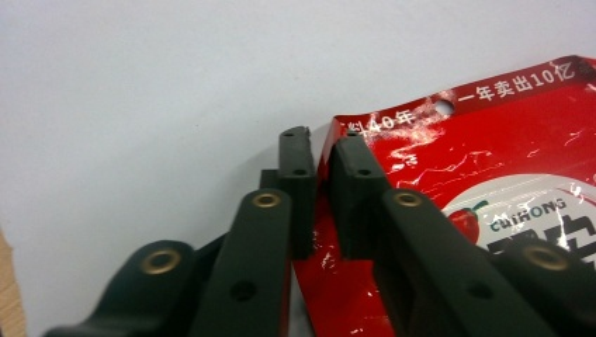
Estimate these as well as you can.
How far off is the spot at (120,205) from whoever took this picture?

approximately 4.0 in

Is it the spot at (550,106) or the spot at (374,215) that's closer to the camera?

the spot at (374,215)

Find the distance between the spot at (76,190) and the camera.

approximately 4.0 in

